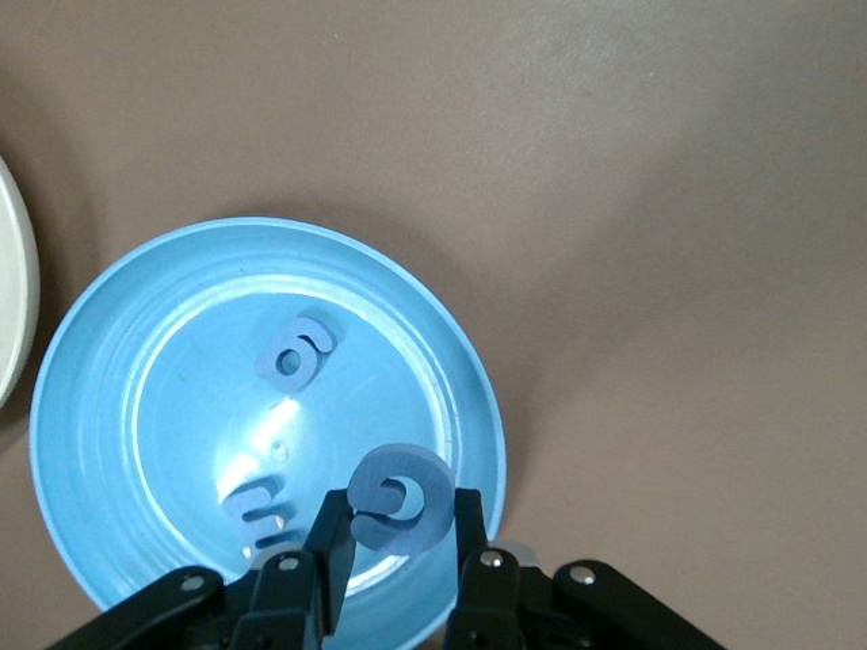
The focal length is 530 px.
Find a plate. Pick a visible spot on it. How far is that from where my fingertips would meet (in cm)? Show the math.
Where the fingertips would meet: pixel (402, 517), depth ~ 16.4 cm
Plate: pixel (160, 409), depth ~ 23.6 cm
Forward = object depth - fingertip depth = 23.6 - 16.4 = 7.2 cm
Right of the fingertips ~ -11.5 cm
Down from the fingertips ~ -2.2 cm
Distance = sqrt(forward**2 + right**2 + down**2) = sqrt(7.2**2 + (-11.5)**2 + (-2.2)**2) = 13.7 cm
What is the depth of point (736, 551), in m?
0.23
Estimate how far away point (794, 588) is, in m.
0.23
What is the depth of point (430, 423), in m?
0.23
